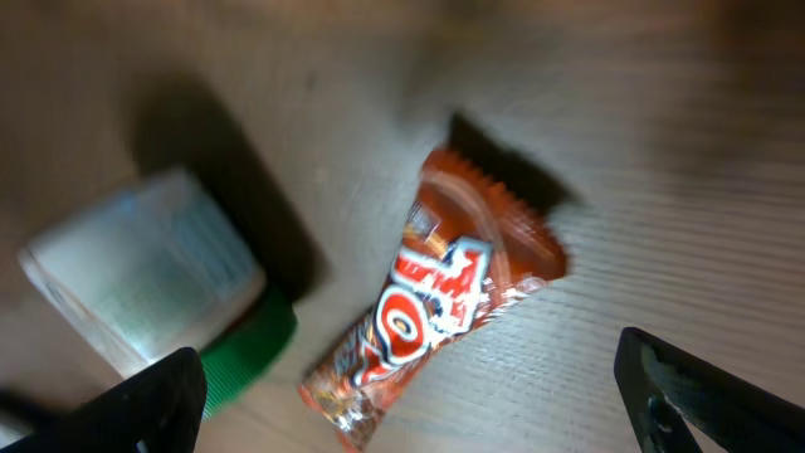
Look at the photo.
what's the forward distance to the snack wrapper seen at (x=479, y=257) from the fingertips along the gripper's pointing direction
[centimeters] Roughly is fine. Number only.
3
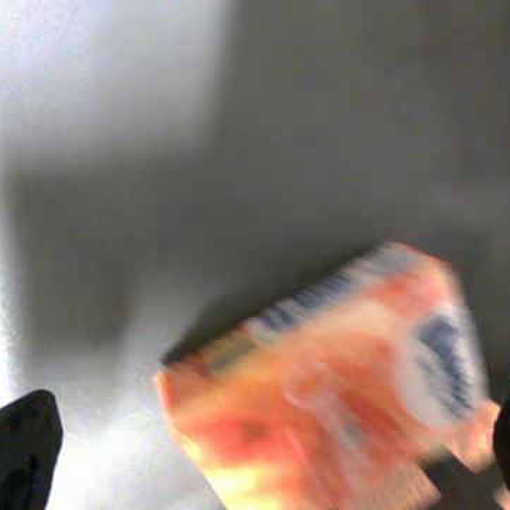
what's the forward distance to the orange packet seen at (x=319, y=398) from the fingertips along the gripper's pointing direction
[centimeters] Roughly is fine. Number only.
1
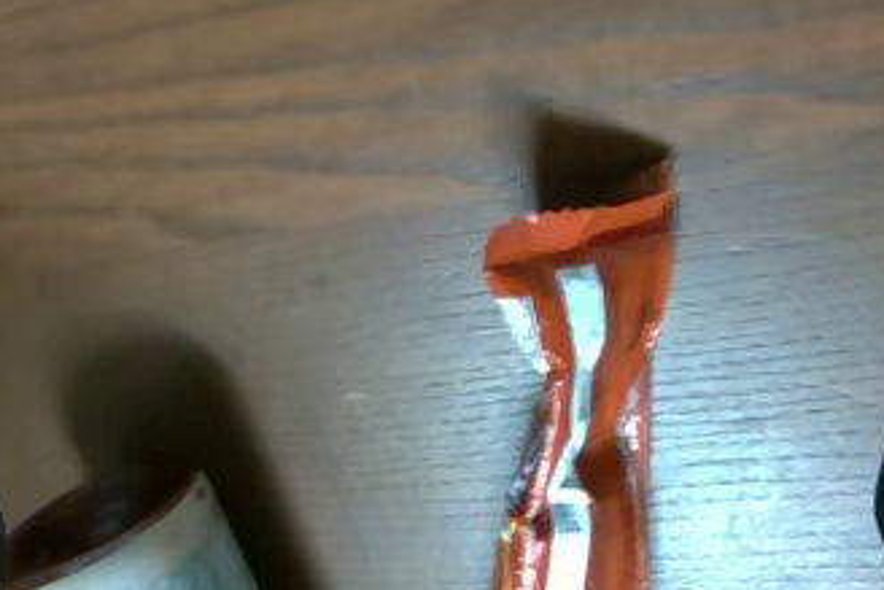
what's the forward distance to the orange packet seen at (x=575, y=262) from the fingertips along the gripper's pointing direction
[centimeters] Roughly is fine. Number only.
11
